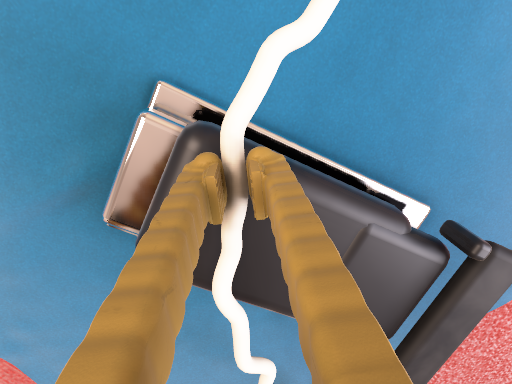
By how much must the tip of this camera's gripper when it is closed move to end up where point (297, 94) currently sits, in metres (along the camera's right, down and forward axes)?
(0.056, -0.091, 0.103)

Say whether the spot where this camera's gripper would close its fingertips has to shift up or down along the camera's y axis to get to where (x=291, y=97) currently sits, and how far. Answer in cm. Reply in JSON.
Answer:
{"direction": "up", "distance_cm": 8.8}

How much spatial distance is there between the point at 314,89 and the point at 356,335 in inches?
11.62

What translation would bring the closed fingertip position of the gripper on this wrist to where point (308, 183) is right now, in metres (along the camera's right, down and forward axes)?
(0.059, 0.001, 0.048)

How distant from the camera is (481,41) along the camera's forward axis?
1.101 feet

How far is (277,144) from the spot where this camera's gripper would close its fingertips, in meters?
0.12

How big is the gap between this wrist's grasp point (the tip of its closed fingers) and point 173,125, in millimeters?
94

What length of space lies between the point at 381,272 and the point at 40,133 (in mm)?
360

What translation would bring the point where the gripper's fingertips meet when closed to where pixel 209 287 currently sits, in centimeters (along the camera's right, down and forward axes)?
(-3.0, 9.8, 7.4)

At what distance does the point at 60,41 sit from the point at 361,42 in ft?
0.93

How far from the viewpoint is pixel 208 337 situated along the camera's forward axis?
442 millimetres

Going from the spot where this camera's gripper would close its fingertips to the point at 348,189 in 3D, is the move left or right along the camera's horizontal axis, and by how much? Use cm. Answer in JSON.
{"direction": "right", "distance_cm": 9.8}

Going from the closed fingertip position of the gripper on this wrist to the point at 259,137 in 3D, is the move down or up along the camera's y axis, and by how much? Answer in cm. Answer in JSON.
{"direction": "up", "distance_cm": 4.7}

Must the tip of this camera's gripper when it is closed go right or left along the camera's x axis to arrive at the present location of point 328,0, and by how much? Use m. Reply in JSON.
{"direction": "right", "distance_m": 0.060}

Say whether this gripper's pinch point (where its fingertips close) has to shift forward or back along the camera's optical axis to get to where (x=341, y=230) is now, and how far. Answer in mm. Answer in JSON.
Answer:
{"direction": "forward", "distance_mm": 62}

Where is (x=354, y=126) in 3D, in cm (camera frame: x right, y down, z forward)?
(10.7, -7.1, 35.5)

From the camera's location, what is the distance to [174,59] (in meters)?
0.31

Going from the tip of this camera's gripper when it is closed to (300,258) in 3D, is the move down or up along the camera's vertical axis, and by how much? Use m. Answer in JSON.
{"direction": "down", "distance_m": 0.031}

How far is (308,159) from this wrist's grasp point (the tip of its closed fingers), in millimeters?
138

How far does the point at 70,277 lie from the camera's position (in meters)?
0.39
